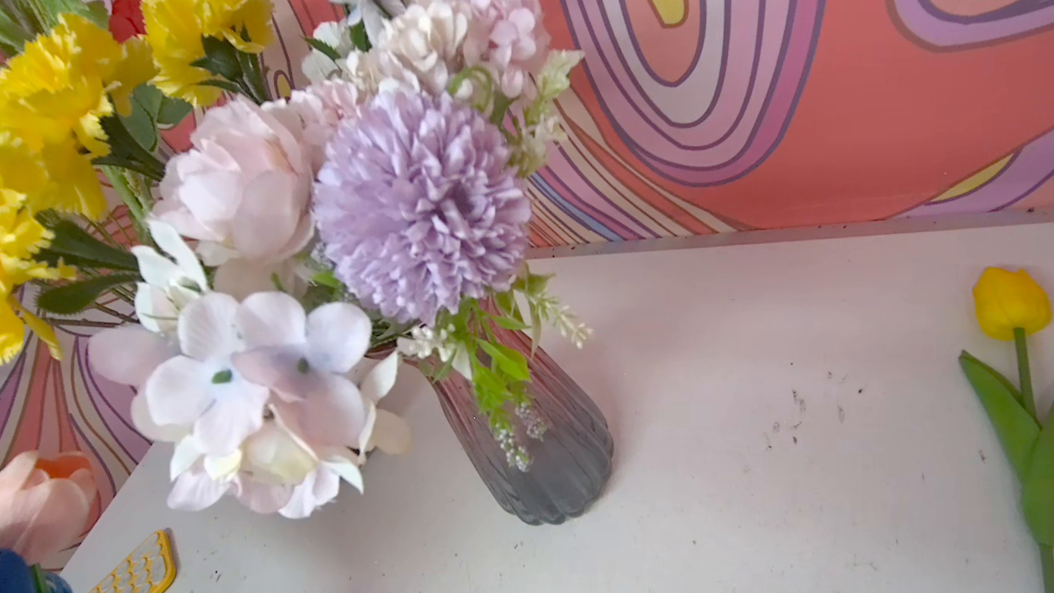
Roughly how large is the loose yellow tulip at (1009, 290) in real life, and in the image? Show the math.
True span: about 3.9 cm
Endpoints: (1004, 268), (1018, 329)
Span in pixels = sqrt((1018 - 1004)^2 + (329 - 268)^2) = 63 px
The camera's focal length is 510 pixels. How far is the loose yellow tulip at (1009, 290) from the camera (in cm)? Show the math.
Depth = focal length * true span / span in pixels = 510 * 3.9 / 63 = 31.6 cm
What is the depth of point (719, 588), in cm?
32.3
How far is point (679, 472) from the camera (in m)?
0.377
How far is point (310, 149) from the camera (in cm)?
17.3
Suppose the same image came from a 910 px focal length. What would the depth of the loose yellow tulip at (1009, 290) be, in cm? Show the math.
Depth = focal length * true span / span in pixels = 910 * 3.9 / 63 = 56.3 cm
